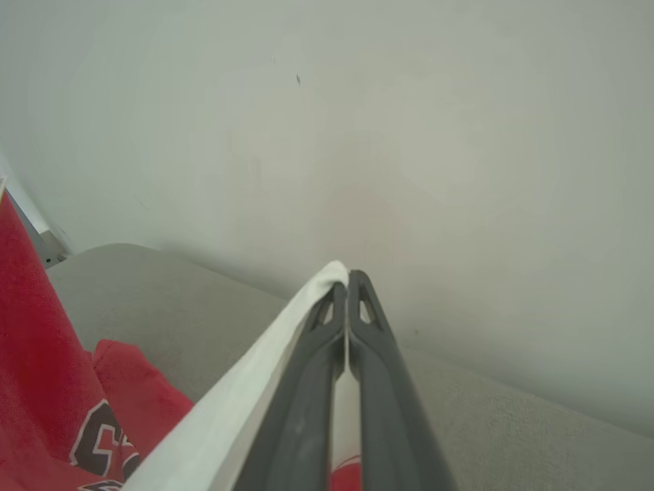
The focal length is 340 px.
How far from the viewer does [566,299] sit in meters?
0.315

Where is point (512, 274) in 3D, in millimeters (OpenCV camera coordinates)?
(193, 31, 334)

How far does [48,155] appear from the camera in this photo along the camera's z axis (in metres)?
0.761

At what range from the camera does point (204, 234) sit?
60.8cm

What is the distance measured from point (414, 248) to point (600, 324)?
20.2 centimetres

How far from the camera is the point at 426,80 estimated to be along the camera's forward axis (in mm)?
279

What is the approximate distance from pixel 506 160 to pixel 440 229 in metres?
0.098

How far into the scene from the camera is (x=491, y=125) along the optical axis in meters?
0.270

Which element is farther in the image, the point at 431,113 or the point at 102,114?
the point at 102,114

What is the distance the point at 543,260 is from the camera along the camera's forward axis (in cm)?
30.8

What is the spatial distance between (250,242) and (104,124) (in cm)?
32.3

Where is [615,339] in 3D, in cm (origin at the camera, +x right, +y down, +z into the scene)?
(29.1, 9.5, 30.9)

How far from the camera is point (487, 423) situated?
296mm

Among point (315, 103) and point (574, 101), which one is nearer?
point (574, 101)

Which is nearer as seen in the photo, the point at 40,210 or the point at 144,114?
the point at 144,114

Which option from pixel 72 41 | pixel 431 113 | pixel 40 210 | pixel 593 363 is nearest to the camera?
pixel 431 113

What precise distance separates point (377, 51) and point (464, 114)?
0.094 meters

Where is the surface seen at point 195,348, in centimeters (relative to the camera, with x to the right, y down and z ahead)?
(-14.8, 11.7, 39.5)

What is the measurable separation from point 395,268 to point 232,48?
1.019 feet

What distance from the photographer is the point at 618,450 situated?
27.3 cm

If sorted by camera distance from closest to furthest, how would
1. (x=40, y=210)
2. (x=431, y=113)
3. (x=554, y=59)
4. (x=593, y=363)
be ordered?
(x=554, y=59)
(x=431, y=113)
(x=593, y=363)
(x=40, y=210)

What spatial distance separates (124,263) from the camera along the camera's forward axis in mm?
565

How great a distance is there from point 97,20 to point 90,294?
376 millimetres
